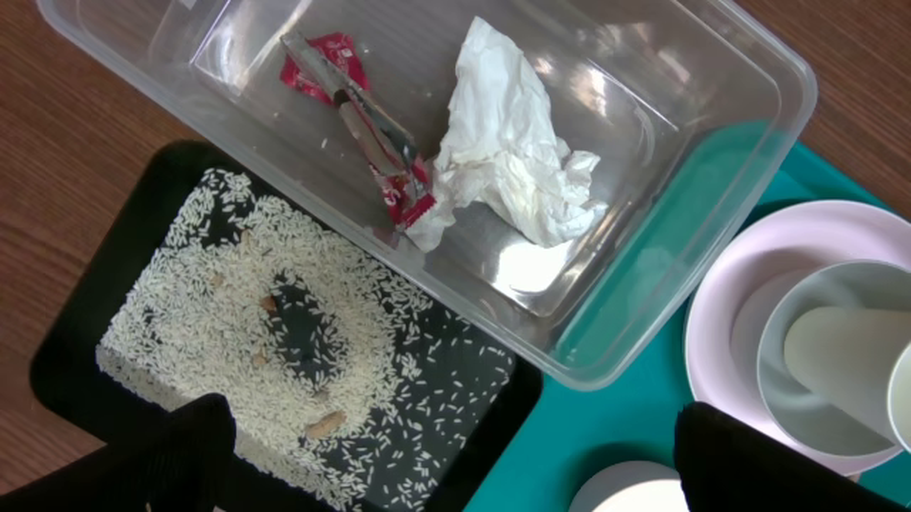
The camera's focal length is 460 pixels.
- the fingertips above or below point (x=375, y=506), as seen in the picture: above
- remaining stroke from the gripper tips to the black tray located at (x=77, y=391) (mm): 168
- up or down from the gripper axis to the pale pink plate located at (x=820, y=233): down
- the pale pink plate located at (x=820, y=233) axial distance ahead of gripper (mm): 215
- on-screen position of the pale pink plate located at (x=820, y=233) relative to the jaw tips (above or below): above
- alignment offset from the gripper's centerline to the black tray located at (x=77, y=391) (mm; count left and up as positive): 259, -148
